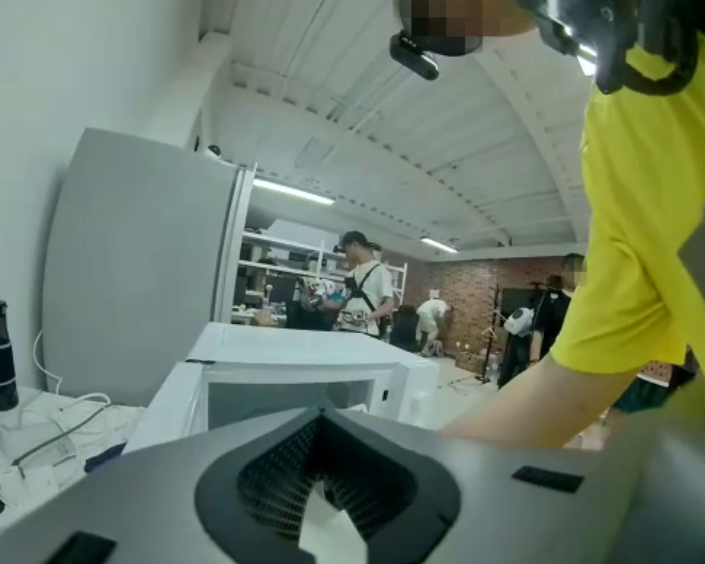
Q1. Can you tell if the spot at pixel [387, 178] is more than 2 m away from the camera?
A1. yep

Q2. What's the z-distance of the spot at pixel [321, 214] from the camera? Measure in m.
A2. 4.01 m

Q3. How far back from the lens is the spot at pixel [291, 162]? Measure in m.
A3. 2.79 m

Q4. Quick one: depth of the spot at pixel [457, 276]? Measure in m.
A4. 4.90 m

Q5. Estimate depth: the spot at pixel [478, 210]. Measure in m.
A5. 3.52 m

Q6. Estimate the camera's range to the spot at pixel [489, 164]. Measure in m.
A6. 2.32 m

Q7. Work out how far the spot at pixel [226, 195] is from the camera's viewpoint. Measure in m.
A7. 0.58 m

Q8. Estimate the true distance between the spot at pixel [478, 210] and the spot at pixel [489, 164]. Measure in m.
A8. 1.32 m

